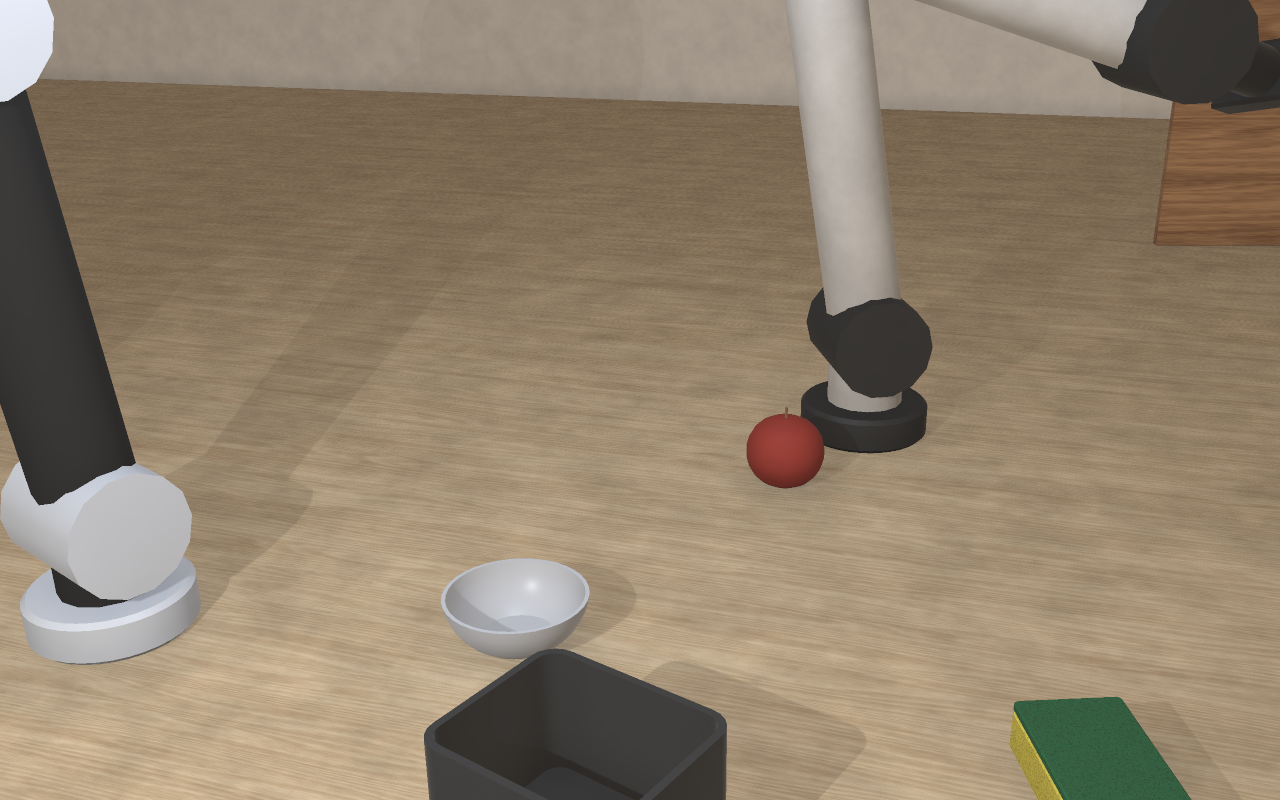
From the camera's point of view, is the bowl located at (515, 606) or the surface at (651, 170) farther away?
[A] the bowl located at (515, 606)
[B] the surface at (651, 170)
B
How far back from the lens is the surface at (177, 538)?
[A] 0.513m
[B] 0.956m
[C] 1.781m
B
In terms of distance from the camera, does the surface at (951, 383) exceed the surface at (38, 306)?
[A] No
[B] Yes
B
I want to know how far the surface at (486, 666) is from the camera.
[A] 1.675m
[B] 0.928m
B
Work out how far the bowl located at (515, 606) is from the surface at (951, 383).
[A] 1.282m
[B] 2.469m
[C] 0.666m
C
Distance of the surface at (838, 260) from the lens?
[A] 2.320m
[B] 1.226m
B
